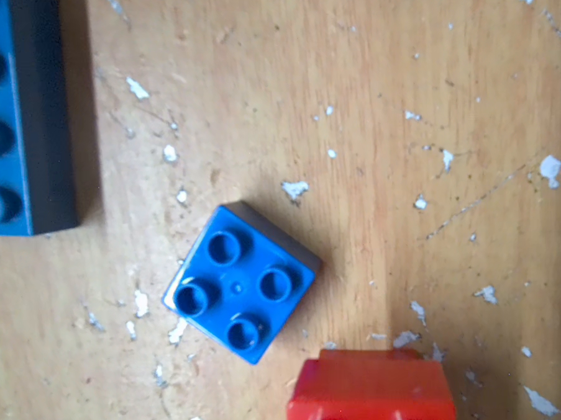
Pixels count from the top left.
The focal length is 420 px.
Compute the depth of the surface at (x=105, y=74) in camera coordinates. 13.7cm
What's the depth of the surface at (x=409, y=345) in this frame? 12.7cm
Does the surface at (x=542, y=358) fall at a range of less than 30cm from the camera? yep
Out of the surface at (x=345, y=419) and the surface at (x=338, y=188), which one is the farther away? the surface at (x=338, y=188)
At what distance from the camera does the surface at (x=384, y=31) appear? 12.2cm
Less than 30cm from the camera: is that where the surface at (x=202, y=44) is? yep
